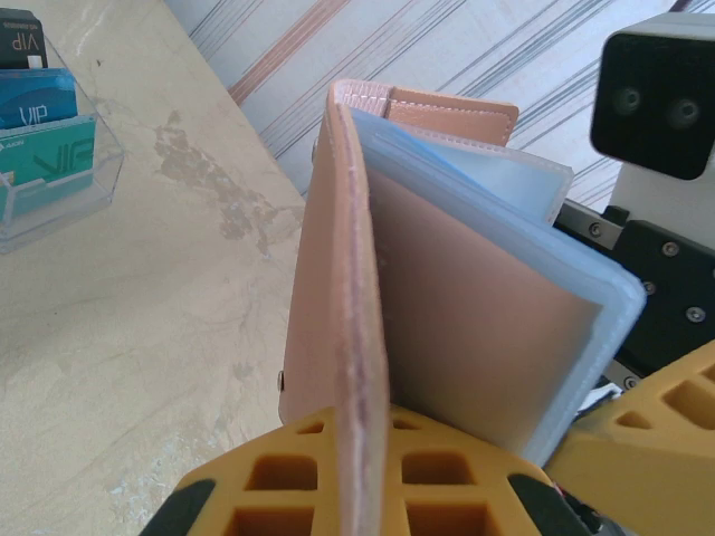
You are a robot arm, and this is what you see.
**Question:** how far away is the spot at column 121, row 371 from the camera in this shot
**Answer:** about 0.295 m

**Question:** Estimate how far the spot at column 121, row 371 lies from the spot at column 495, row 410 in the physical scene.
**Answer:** about 0.291 m

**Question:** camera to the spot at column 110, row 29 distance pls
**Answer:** about 0.483 m

